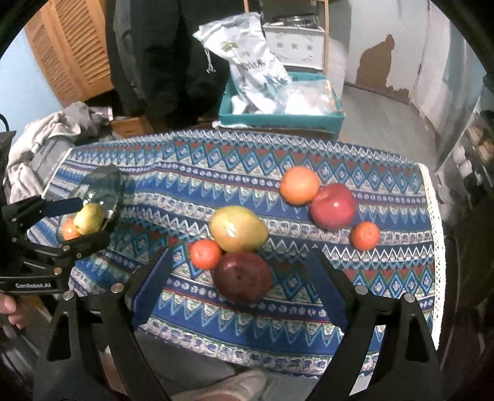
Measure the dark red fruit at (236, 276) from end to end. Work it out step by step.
True size: about 7.3 cm
Edge pixels: (211, 275), (273, 279)
Size in the image = sqrt((273 - 211)^2 + (279 - 275)^2) = 62 px
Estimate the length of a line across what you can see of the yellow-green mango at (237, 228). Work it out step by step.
True size: about 7.9 cm
Edge pixels: (209, 229), (267, 227)
Size in the image = sqrt((267 - 209)^2 + (229 - 227)^2) = 58 px
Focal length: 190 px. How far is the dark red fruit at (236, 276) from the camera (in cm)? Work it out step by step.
Distance = focal length * true size / size in the image = 190 * 7.3 / 62 = 22.4 cm
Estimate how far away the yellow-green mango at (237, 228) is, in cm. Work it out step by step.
Distance = focal length * true size / size in the image = 190 * 7.9 / 58 = 25.9 cm
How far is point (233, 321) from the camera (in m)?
0.216
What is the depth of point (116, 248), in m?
0.290
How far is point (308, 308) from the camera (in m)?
0.218
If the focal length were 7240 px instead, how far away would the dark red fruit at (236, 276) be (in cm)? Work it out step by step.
Distance = focal length * true size / size in the image = 7240 * 7.3 / 62 = 852.5 cm
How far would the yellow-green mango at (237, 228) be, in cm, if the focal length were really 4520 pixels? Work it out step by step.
Distance = focal length * true size / size in the image = 4520 * 7.9 / 58 = 615.7 cm
